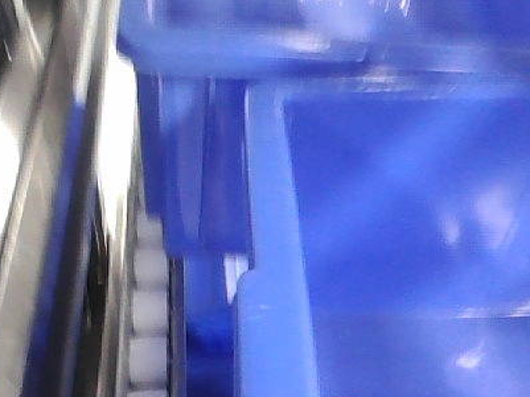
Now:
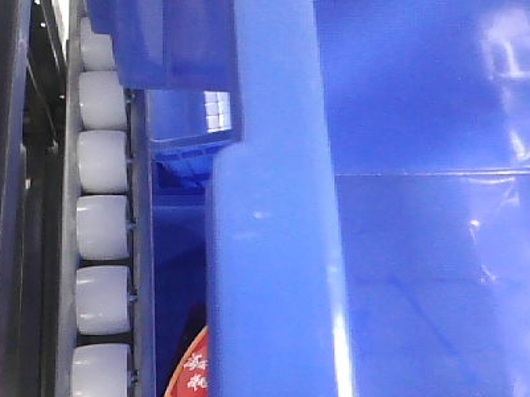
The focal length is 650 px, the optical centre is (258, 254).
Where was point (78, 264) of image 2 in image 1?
[129, 389]
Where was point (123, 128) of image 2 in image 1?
[166, 288]
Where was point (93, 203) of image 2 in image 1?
[142, 342]
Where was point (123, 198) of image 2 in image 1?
[165, 340]
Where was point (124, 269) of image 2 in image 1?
[164, 393]
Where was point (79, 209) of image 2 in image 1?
[132, 346]
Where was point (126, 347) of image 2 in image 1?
out of view
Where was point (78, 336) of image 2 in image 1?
out of view
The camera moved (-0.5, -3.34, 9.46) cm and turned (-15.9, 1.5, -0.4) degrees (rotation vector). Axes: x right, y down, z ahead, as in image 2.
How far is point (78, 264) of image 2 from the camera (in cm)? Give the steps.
In image 1: (129, 389)
Lens distortion: small
Without the rotation = (129, 389) rotated by (15.9, -1.5, 0.4) degrees = (113, 206)
Disparity in y = 206 - 264 = -58 px
Pixels from centre = 206 - 254 = -48 px
Depth = (focal length * move down - pixels from centre * move ahead) / disparity = (650 * (-3.34) - (-48) * 9.46) / (-58) = (-2171 - (-454.08)) / (-58) = -1716.92 / (-58) = 29.6 cm
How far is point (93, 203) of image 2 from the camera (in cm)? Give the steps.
In image 1: (142, 342)
Lens distortion: small
Without the rotation = (142, 342) rotated by (15.9, -1.5, 0.4) degrees = (124, 160)
Disparity in y = 160 - 203 = -43 px
Pixels from centre = 160 - 254 = -94 px
Depth = (focal length * move down - pixels from centre * move ahead) / disparity = (650 * (-3.34) - (-94) * 9.46) / (-43) = (-2171 - (-889.24)) / (-43) = -1281.76 / (-43) = 29.8 cm
